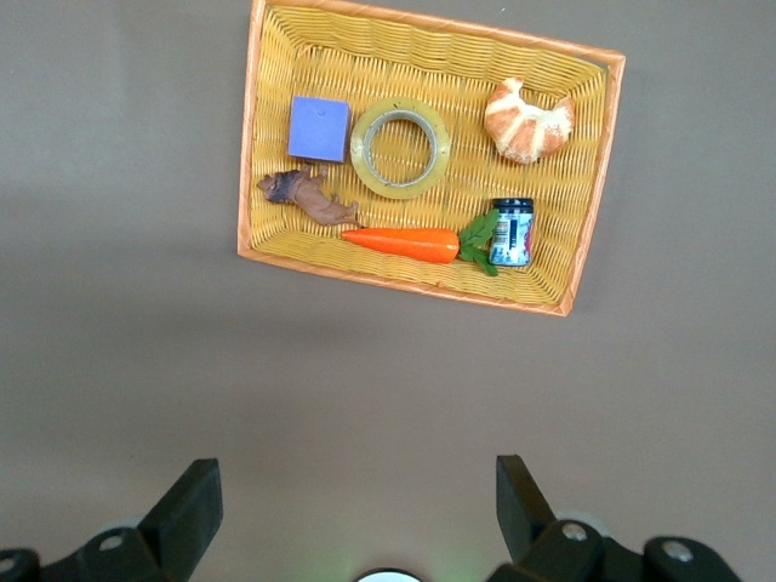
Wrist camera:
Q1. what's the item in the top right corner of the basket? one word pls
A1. Croissant

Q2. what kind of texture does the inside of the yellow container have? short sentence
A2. It has a woven, wicker-like texture.

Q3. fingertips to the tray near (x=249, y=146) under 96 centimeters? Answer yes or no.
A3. Yes.

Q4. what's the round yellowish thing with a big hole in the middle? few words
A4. a roll of tape

